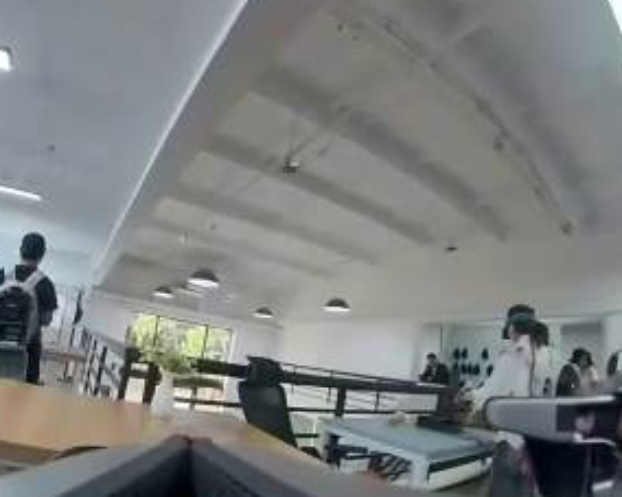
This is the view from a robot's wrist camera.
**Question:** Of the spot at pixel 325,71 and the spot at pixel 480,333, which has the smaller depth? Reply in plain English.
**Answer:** The spot at pixel 325,71 is closest.

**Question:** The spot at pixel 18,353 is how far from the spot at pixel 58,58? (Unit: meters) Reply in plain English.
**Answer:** Somewhere around 3.03 m.

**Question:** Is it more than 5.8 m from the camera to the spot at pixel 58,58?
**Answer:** No

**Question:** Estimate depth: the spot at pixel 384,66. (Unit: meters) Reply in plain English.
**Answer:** I'd say 3.09 m.

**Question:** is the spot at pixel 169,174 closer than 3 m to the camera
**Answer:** Yes

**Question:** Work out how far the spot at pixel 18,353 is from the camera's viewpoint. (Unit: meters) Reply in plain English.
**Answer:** About 1.45 m from the camera.

